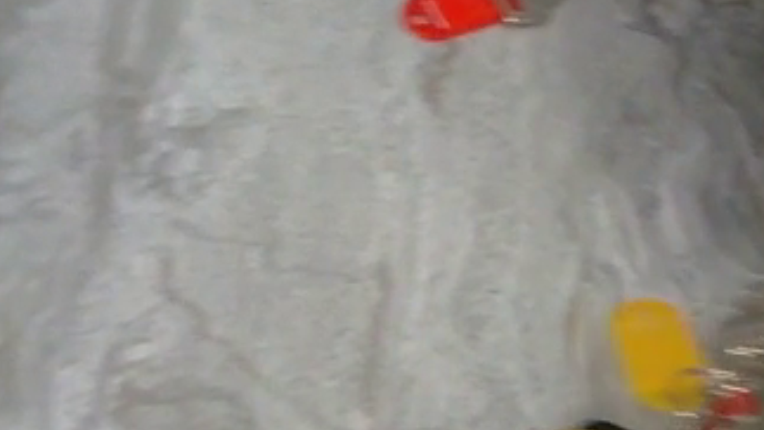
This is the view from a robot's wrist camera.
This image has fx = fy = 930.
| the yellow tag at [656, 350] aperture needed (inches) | 1 |
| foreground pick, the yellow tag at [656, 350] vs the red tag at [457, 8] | yellow tag |
